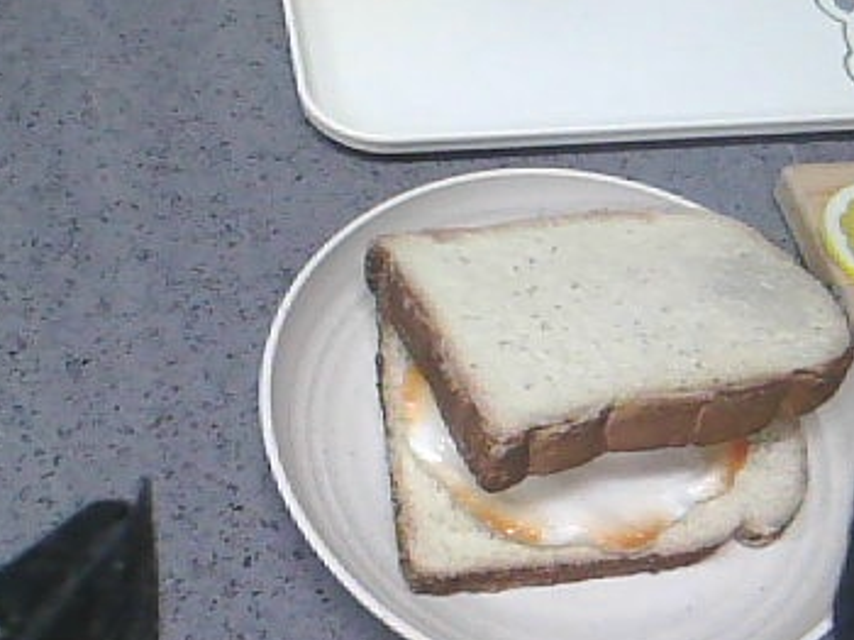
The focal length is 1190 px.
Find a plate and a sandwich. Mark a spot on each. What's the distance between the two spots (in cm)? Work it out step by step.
Plate: pixel (694, 631), depth ≈ 35.1 cm
Sandwich: pixel (601, 379), depth ≈ 33.8 cm
Offset across the image ≈ 8.0 cm
Depth offset = 35.1 - 33.8 = 1.3 cm
Straight-line distance = √(offset across the image² + depth offset²) = √(8.0² + 1.3²) = 8.1 cm
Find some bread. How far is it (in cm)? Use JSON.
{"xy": [569, 338], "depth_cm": 35.3}
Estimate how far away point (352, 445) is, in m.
0.377
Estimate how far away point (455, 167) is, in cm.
47.2
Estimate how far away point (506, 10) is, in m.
0.538
